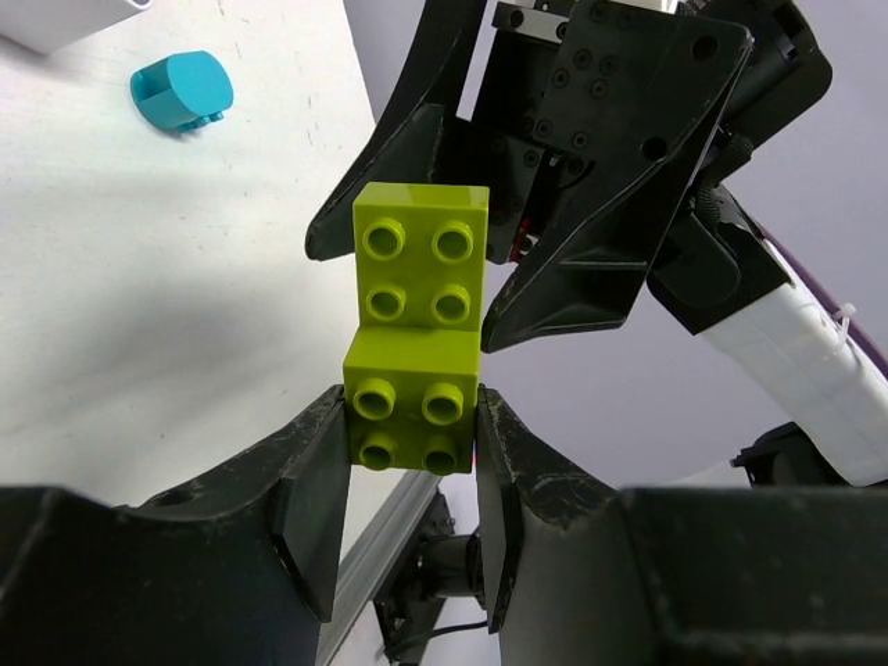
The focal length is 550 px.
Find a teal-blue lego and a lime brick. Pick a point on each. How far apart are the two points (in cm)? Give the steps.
Teal-blue lego: at (183, 93), depth ≈ 33.6 cm
Lime brick: at (411, 368), depth ≈ 12.3 cm
Gap in the image plane ≈ 21.9 cm
Depth gap = 33.6 - 12.3 = 21.3 cm
Distance = sqrt(gap in the image plane^2 + depth gap^2) = sqrt(21.9^2 + 21.3^2) = 30.5 cm
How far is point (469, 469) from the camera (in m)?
0.138
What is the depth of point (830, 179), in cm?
59.5
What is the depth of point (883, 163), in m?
0.574
